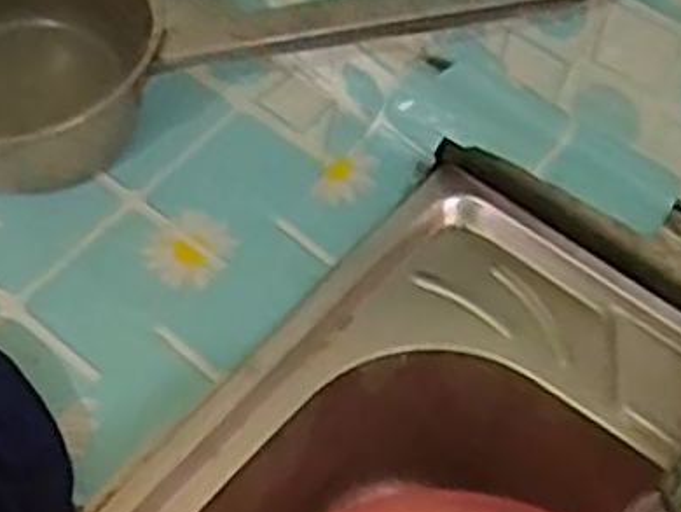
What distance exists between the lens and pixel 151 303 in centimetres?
60.2

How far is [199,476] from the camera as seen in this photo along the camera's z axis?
55.1cm

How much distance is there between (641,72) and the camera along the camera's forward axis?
0.555m

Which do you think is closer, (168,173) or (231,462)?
(231,462)

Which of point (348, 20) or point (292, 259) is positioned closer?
point (348, 20)

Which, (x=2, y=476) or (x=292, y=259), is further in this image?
(x=292, y=259)

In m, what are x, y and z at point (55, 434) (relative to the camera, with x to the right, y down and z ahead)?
(-0.144, 0.090, 0.525)

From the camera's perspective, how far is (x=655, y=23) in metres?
0.532

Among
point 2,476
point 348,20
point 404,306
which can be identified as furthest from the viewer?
point 404,306

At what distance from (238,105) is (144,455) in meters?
0.254

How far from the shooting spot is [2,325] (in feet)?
1.931

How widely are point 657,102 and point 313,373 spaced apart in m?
0.227

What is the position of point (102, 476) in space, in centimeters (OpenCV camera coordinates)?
(-12.3, 11.4, 53.8)

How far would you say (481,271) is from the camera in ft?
2.057

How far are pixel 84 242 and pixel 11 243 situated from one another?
0.143 ft

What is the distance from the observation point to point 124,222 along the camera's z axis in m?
0.632

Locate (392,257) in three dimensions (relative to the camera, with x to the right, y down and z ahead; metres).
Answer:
(0.029, 0.001, 0.622)

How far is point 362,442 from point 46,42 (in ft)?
1.044

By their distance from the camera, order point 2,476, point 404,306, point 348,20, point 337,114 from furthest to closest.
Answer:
point 337,114 → point 404,306 → point 348,20 → point 2,476

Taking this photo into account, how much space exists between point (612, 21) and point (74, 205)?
1.052 feet

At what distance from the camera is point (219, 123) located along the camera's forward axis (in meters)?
0.695

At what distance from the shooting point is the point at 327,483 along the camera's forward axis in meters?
0.661

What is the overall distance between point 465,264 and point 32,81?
29.0 centimetres
